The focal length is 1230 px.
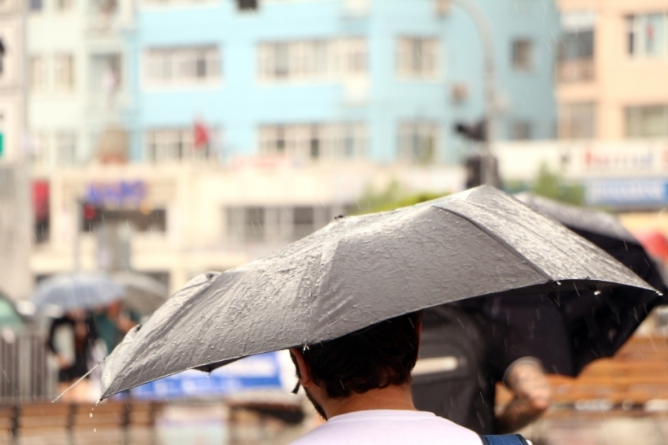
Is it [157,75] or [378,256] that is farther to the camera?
[157,75]

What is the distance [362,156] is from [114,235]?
1583 centimetres

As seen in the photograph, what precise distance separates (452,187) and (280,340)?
3833cm

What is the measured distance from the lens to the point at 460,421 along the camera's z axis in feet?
14.3

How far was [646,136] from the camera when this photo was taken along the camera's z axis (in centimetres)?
3947

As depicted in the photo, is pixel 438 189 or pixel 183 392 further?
pixel 438 189

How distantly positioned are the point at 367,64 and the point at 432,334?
3897cm

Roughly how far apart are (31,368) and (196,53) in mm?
33985

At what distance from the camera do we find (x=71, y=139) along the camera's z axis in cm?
4700

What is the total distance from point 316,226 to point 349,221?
39046mm

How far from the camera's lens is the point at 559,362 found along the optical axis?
4523 mm

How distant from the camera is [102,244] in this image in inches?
1051

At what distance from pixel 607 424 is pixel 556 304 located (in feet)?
25.6

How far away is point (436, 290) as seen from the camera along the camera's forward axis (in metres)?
2.32

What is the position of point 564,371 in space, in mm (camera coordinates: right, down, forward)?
(851, 549, 4520)

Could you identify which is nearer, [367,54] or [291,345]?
[291,345]

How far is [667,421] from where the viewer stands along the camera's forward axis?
1226cm

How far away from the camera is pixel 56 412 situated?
1042cm

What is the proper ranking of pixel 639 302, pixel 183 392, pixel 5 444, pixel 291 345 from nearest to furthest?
pixel 291 345, pixel 639 302, pixel 5 444, pixel 183 392

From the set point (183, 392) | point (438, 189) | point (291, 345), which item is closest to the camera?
point (291, 345)

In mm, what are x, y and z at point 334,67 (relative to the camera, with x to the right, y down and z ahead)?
(14, -5525, 43625)

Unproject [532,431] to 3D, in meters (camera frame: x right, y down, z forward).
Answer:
(1.71, 1.79, 10.54)

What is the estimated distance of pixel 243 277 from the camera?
8.56 feet
